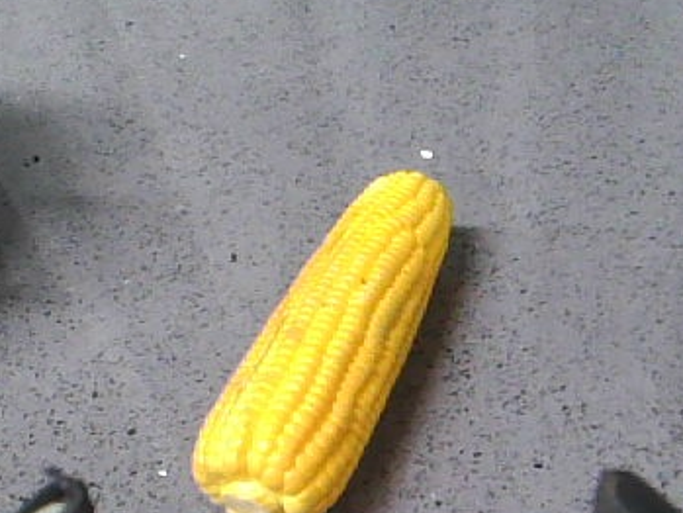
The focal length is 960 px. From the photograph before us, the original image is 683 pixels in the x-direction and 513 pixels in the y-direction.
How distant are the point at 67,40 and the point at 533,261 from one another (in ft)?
1.15

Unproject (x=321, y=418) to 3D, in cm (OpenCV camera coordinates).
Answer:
(-0.6, 5.0, 29.8)

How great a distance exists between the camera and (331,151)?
47.4cm

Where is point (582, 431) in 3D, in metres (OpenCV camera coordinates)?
(0.083, 0.061, 0.331)

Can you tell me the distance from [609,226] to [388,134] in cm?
12.5

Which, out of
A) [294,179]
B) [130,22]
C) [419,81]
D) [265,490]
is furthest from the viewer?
[130,22]

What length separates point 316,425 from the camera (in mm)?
296

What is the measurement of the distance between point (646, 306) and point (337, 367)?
13.4cm

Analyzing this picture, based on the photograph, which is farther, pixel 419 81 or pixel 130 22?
pixel 130 22

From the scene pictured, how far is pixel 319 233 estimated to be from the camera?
429mm

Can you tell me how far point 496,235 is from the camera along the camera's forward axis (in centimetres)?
41.2

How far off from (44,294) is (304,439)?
0.600 ft

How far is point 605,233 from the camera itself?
1.322ft

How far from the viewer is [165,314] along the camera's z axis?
40.4 cm

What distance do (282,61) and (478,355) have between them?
250 millimetres

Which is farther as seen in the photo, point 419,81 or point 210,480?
point 419,81

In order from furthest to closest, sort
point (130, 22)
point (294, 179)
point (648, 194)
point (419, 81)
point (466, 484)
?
point (130, 22) → point (419, 81) → point (294, 179) → point (648, 194) → point (466, 484)

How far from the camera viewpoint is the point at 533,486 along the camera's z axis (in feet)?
1.04

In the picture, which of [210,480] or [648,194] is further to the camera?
[648,194]

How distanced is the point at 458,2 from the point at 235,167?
7.24 inches

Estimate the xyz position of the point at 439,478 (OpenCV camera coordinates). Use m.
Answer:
(0.033, 0.076, 0.324)

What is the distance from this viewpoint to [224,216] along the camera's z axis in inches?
17.65

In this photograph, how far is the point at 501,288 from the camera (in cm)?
38.7
